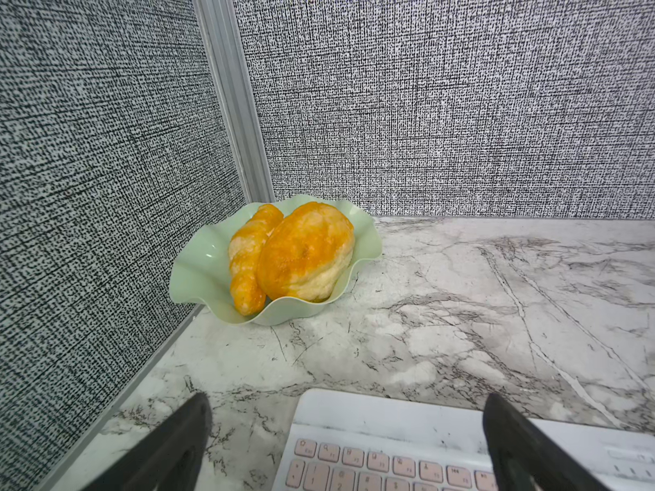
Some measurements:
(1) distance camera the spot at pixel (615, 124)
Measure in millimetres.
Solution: Depth: 365 millimetres.
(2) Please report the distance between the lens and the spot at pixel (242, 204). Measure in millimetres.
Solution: I'd estimate 526 millimetres.
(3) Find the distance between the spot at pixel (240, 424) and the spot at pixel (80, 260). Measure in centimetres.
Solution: The distance is about 21.9 centimetres.
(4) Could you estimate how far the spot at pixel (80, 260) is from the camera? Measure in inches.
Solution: 11.0 inches or so.
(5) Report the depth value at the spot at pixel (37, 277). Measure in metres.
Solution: Approximately 0.250 metres.
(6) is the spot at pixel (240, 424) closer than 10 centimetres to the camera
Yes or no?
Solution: No.
